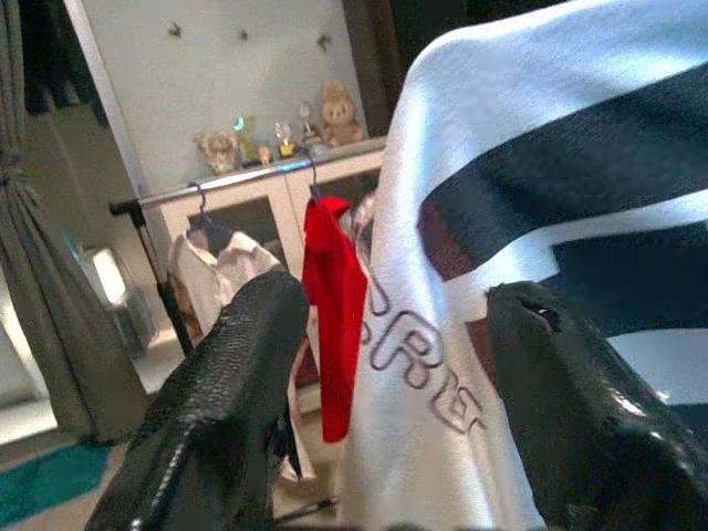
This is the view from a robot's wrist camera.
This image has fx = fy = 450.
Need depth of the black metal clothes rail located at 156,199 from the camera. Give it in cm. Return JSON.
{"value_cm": 80.5}
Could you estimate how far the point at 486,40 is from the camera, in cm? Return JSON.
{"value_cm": 11.2}
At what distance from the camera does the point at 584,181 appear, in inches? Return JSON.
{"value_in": 4.5}
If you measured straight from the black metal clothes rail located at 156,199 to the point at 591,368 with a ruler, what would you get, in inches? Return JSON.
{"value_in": 33.4}
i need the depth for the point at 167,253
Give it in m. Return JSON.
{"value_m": 0.941}
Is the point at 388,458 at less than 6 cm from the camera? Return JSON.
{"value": false}
